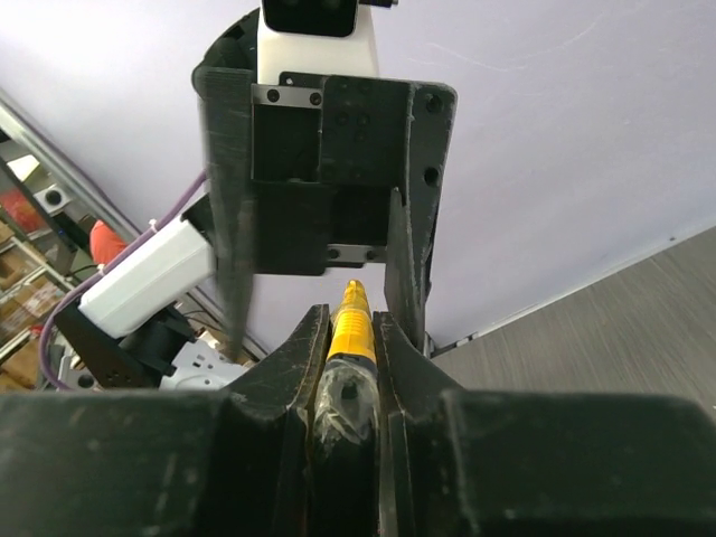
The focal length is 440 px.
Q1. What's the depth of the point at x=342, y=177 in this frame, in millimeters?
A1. 217

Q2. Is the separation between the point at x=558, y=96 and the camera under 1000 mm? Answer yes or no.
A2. yes

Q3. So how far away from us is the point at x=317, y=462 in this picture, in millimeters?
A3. 71

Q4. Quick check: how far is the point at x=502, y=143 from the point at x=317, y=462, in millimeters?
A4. 610

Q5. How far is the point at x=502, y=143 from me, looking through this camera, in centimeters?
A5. 60.8

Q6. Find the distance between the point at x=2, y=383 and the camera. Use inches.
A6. 111.2

